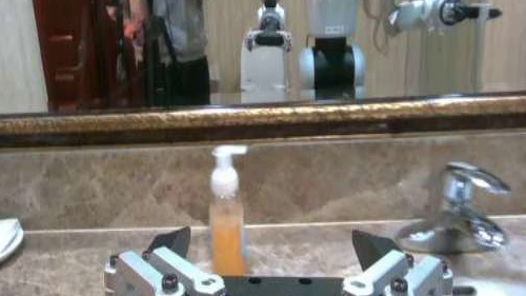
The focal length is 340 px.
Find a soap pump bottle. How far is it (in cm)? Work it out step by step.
Pixel: (225, 215)
Opposite edges: (209, 210), (242, 210)
Apparent size = 242 - 209 = 33 px
Actual size: about 4.2 cm
Depth = focal length * actual size / apparent size = 340 * 4.2 / 33 = 43.3 cm
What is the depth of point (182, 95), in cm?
132.1
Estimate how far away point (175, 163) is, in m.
0.517
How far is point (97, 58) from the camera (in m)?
1.558
